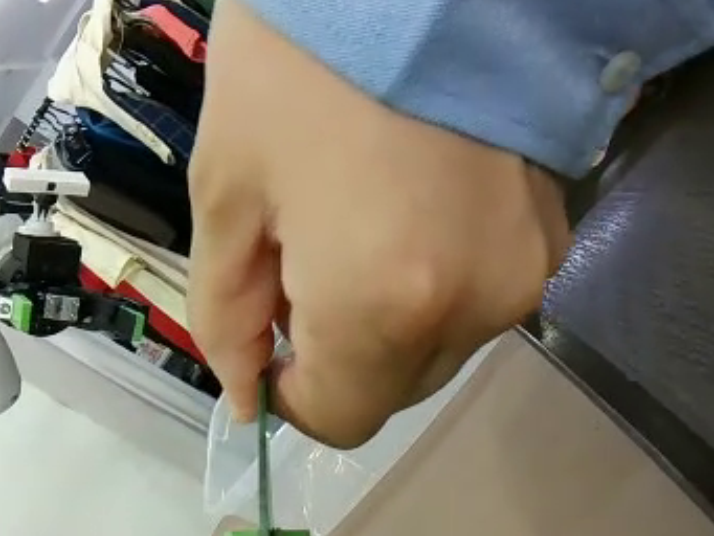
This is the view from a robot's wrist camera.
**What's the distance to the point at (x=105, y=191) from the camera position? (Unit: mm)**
1727

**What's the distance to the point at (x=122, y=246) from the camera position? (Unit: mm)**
1752

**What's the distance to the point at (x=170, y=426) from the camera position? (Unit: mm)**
1973

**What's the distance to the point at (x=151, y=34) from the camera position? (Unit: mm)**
1664

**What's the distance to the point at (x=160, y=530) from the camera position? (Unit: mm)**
1836

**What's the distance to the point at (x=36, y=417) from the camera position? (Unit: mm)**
1714

